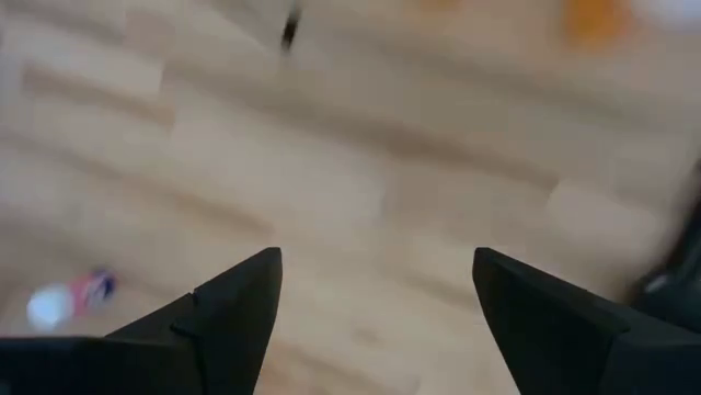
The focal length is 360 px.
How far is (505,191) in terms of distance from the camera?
0.345 meters

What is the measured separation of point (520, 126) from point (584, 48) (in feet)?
0.276

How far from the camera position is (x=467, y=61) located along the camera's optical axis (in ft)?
1.090

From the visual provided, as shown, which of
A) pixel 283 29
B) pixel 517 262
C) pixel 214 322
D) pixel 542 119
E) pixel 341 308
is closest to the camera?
pixel 214 322

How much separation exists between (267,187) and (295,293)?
4.87 inches

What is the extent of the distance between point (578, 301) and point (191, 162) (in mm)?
400

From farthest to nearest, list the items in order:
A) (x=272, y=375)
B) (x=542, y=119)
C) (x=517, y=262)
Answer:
(x=272, y=375)
(x=542, y=119)
(x=517, y=262)

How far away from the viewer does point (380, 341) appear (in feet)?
1.289

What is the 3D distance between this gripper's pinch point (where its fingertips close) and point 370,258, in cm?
27.4

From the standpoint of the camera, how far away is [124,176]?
0.415m

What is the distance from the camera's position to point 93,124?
41.0cm

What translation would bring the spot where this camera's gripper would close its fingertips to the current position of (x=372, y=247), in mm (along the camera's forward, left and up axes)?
(268, -16, -31)

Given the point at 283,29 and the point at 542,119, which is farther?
the point at 283,29

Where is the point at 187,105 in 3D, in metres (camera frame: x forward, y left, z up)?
(0.387, 0.175, 0.104)

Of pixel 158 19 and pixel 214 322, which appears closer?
pixel 214 322

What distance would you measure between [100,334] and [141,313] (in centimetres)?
7.6

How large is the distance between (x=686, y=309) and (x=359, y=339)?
30.1 centimetres

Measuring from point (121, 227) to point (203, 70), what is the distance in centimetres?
21.6

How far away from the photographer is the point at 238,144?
384 millimetres

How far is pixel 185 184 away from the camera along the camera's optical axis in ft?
1.321

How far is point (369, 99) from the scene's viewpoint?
1.158 ft

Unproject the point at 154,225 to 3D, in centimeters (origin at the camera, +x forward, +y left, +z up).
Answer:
(41.9, 22.9, -2.9)

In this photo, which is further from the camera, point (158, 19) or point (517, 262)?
point (158, 19)

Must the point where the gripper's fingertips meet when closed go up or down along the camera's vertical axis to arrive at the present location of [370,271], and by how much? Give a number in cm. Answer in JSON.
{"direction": "down", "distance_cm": 5.7}

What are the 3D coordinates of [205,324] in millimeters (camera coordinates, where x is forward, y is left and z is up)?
(61, 25, -21)

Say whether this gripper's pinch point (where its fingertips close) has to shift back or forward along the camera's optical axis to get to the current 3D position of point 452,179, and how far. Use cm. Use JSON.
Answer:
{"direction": "forward", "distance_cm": 24.3}

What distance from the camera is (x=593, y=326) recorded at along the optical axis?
0.200 ft
